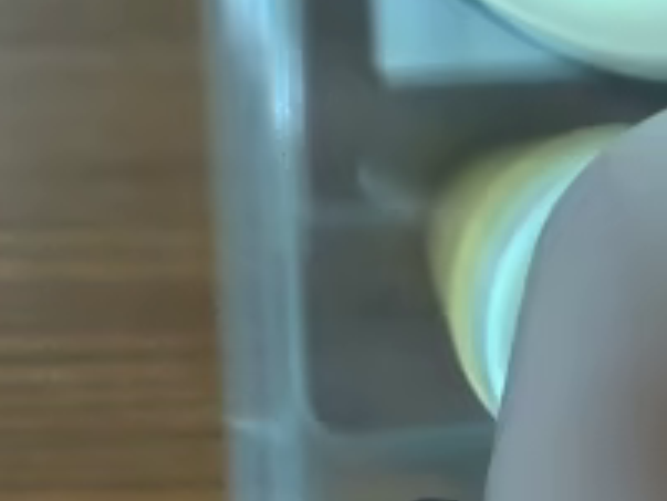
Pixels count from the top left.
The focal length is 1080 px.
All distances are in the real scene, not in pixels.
distance between point (x=4, y=399) and point (x=482, y=141): 15.9 cm
estimated depth of point (x=396, y=167): 32.8 cm
range point (x=51, y=300) to point (x=340, y=386): 8.8 cm
depth of point (x=51, y=300): 32.8 cm
depth to point (x=1, y=217): 32.2 cm
